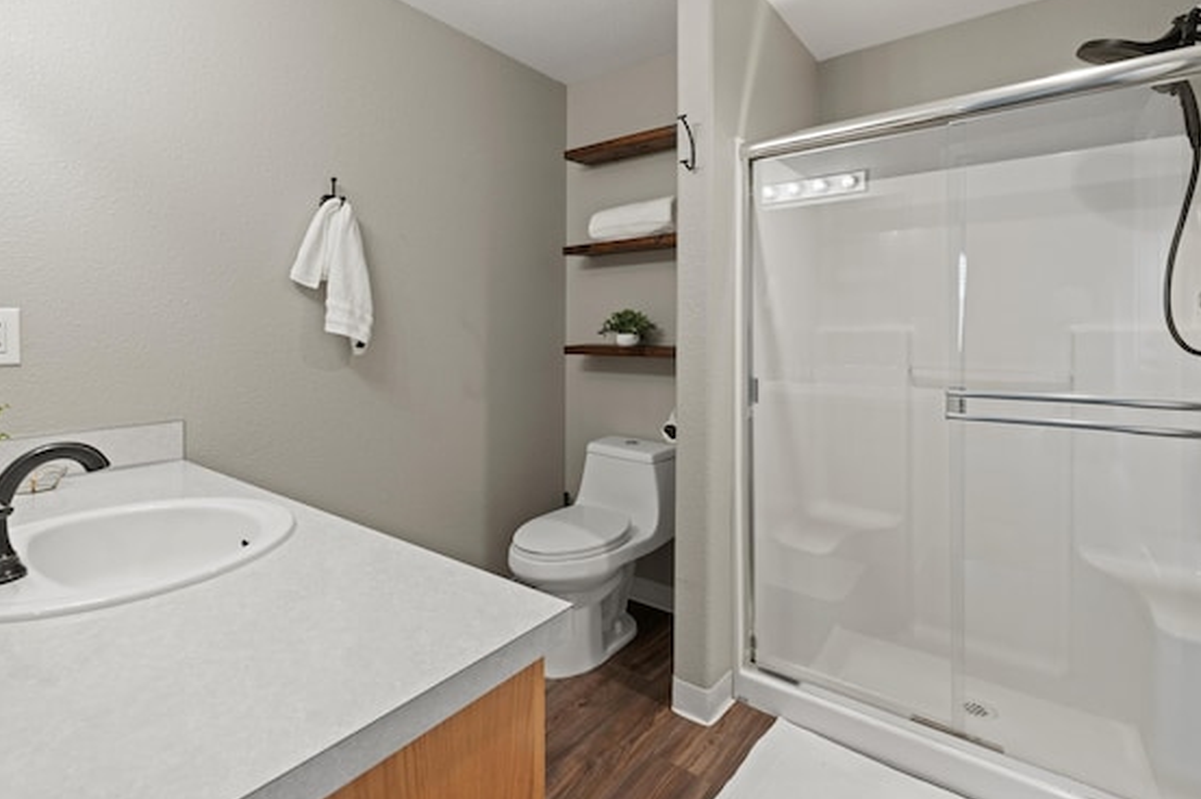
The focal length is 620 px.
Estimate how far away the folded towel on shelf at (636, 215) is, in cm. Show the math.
Edge pixels: (587, 230), (674, 213)
Physical size ≈ 34.4 cm
Size in pixels = √((674 - 587)² + (230 - 213)²) = 89 px
Depth = focal length · physical size / size in pixels = 620 · 34.4 / 89 = 239.6 cm
